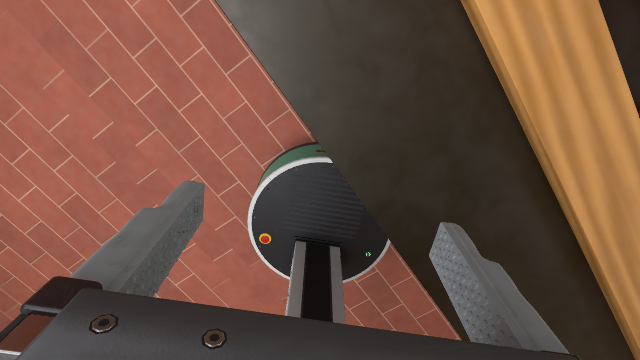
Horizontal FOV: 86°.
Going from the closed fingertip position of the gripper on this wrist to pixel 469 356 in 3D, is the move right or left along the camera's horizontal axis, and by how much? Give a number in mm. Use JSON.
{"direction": "right", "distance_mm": 31}

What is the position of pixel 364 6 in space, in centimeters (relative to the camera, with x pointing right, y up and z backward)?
(6.8, 26.5, -52.4)

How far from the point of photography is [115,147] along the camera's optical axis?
1504 millimetres

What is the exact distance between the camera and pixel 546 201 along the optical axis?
2.129ft

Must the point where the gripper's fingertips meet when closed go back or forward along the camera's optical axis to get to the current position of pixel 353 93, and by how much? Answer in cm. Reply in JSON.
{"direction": "forward", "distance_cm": 41.1}

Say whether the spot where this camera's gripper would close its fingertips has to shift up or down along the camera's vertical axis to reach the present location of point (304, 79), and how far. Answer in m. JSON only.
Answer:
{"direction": "up", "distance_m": 0.185}

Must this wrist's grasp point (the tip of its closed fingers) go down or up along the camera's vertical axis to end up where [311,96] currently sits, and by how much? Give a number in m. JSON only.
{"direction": "up", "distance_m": 0.160}

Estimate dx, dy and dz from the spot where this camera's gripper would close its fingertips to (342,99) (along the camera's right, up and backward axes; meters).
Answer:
(0.037, 0.155, -0.415)

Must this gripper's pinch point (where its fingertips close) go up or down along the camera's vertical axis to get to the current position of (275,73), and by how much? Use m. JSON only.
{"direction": "up", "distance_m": 0.194}

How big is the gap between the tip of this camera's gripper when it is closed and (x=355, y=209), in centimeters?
115.8

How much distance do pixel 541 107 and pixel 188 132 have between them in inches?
51.70

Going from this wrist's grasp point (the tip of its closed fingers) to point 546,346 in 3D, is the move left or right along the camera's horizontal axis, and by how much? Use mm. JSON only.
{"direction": "right", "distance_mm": 63}

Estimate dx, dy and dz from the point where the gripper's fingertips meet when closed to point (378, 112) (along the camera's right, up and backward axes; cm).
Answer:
(9.9, 13.5, -42.3)

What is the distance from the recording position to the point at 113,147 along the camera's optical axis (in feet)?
4.935

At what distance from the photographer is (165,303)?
0.072 meters

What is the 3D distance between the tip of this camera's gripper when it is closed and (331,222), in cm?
117.8

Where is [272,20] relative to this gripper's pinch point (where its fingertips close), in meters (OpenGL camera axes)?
(-0.075, 0.267, -0.369)

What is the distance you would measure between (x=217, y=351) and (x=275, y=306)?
75.00 inches

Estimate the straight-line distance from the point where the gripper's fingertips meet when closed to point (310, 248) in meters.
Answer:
1.174

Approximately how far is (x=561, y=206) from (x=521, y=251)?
115 mm
